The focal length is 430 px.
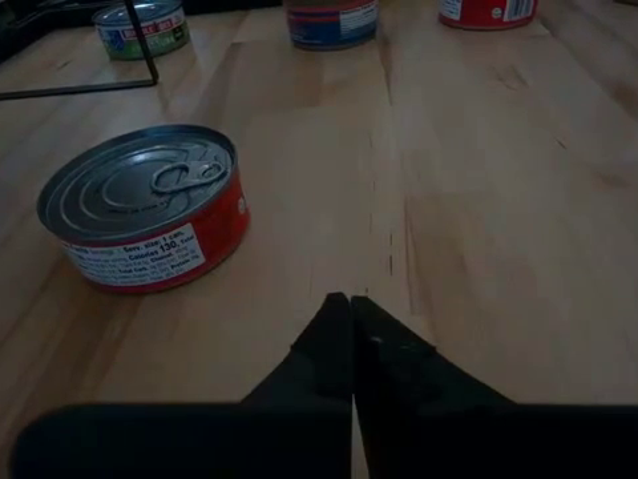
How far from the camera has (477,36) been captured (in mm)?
361

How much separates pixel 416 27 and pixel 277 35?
0.430ft

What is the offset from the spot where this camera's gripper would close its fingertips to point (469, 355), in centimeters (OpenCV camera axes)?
(4.0, 1.8, 3.2)

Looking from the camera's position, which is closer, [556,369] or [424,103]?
[556,369]

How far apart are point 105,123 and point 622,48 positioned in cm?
37.8

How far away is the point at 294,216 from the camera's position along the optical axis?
0.21 meters

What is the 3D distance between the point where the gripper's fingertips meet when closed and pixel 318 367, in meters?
0.04

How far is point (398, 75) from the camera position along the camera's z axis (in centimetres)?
31.7

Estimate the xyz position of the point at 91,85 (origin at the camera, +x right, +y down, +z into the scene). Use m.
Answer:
(-0.192, -0.129, 0.361)

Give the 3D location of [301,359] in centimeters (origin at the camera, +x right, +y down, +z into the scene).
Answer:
(-0.3, 2.0, 7.0)

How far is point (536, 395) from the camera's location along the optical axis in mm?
129

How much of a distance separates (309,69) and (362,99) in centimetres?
7.2

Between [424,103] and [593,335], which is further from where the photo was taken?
[424,103]

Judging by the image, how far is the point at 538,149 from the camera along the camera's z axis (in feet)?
0.75

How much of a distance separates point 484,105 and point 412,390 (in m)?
0.25

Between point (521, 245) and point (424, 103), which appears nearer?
point (521, 245)

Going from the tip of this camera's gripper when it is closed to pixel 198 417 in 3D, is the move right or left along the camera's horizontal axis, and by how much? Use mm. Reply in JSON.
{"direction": "left", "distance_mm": 20}

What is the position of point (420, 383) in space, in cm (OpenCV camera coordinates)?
(1.5, 2.1, 6.4)

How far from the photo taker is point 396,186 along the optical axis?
0.705ft

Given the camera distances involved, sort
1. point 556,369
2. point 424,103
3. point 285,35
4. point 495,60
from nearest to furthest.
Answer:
point 556,369
point 424,103
point 495,60
point 285,35

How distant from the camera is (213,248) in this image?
17.8 centimetres

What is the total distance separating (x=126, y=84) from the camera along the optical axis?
1.163 ft

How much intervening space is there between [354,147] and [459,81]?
108 millimetres

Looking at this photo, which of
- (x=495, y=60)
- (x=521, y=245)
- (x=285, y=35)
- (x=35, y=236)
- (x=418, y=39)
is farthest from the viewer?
(x=285, y=35)

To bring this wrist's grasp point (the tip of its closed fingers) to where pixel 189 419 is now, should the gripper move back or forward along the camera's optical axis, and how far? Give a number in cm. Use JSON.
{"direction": "back", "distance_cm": 7.5}

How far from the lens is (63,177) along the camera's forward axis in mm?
191

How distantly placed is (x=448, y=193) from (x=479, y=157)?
3.7 centimetres
